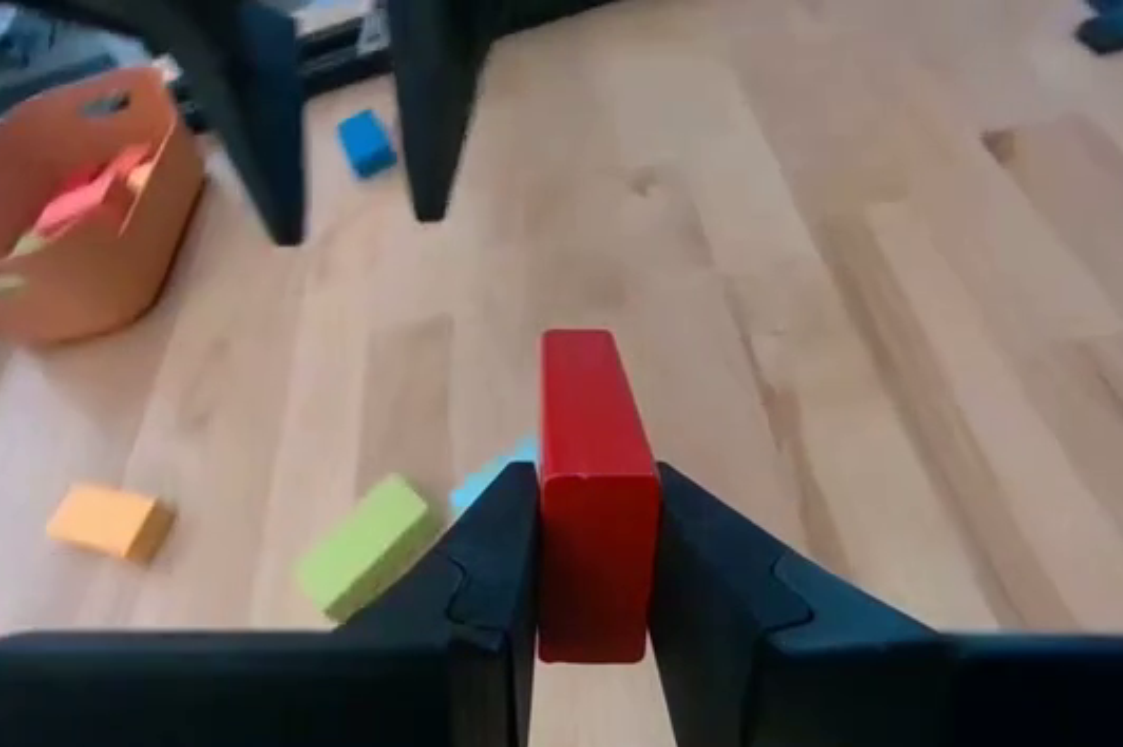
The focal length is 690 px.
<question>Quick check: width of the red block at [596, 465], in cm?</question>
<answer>1.5 cm</answer>
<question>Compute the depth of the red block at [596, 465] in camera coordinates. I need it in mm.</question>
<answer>88 mm</answer>
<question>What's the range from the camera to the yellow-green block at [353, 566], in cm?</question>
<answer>28.0 cm</answer>
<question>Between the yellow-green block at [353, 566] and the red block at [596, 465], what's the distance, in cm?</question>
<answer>21.7 cm</answer>
